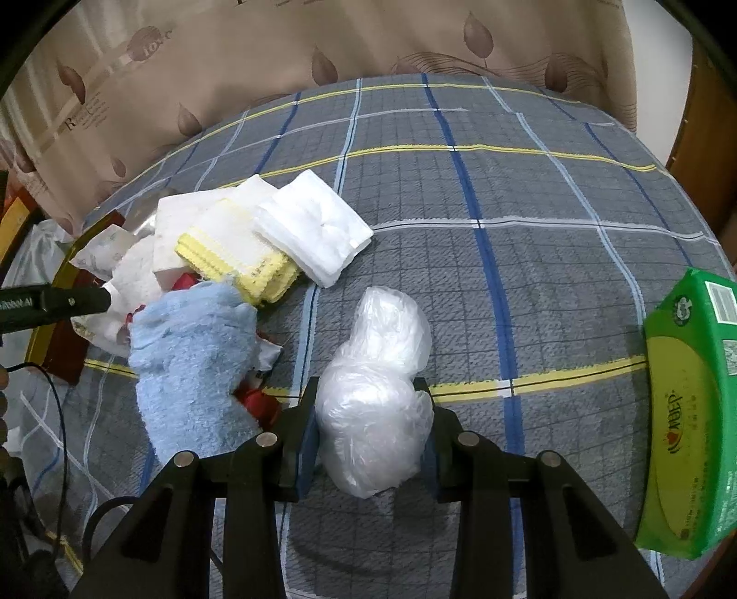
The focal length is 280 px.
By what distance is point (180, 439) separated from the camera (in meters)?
0.087

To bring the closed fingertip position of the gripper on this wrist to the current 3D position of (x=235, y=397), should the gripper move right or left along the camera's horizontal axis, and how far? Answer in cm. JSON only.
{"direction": "left", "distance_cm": 5.6}

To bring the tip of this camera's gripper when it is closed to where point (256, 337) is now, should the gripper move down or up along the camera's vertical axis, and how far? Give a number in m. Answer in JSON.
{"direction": "up", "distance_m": 0.024}

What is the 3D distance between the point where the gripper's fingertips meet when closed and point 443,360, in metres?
0.038

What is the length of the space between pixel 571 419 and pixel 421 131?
0.287m

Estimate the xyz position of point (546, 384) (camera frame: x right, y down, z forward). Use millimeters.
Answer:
(86, 34, 114)

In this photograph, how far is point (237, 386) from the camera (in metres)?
0.110

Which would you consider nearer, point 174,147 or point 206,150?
point 206,150

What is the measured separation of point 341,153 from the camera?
25.0 cm

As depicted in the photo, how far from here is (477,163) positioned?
20.8cm

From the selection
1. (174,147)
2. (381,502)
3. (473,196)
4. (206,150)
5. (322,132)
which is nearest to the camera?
(381,502)

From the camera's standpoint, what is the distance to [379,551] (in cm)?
8.8

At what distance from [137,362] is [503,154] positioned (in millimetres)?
314

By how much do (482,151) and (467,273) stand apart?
0.152m

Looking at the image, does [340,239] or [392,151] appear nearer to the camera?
[340,239]

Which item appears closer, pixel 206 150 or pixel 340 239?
pixel 340 239

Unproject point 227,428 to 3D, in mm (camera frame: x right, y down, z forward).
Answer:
(-54, 44, 93)

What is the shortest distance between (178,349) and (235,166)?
0.294 metres

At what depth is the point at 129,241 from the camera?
0.168m

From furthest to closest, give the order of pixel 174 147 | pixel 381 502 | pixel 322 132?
pixel 174 147, pixel 322 132, pixel 381 502

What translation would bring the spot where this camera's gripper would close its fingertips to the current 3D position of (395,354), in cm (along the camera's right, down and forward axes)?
(1.0, -2.1, -2.5)

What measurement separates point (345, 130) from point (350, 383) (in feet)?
0.989

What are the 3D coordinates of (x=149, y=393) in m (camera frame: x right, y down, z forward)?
(-0.103, 0.038, 0.101)

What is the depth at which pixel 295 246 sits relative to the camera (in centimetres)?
14.6

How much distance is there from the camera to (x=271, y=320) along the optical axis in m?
0.163

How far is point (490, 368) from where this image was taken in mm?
123

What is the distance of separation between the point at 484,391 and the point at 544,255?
97 mm
